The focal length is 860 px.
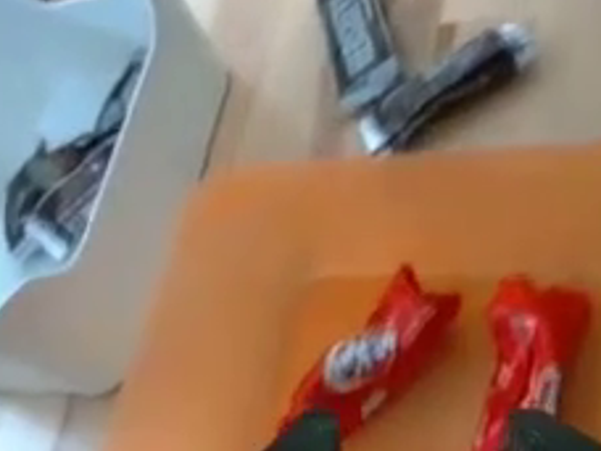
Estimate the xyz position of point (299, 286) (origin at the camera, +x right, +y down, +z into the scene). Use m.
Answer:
(0.000, 0.024, 0.329)

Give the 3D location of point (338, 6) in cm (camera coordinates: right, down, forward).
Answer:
(1.8, -9.8, 39.4)

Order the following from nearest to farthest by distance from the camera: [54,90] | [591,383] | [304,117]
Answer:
[591,383]
[304,117]
[54,90]

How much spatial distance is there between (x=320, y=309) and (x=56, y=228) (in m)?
0.139

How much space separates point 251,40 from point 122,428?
22.8 cm

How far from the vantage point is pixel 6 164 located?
18.08 inches

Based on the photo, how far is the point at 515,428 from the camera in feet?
0.323

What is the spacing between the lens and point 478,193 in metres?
0.257

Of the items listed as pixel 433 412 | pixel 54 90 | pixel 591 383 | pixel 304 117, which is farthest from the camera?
pixel 54 90

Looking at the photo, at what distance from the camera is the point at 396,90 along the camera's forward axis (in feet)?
1.171

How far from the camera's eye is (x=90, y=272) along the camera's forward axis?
0.331 m

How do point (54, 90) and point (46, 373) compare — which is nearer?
point (46, 373)

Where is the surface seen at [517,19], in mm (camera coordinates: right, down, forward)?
(90, -84, 356)

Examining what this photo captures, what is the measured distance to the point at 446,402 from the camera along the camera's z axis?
283mm

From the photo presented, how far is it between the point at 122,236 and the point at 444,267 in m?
0.133

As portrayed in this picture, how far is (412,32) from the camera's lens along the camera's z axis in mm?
380

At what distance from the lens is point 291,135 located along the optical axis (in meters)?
0.385

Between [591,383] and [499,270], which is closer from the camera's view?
[591,383]

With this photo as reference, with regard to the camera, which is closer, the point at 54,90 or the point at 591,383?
the point at 591,383

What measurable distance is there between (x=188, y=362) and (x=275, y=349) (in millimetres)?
42

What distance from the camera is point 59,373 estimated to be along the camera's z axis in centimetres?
33.6

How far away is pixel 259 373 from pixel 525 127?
138 millimetres

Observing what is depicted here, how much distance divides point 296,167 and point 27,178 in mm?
200
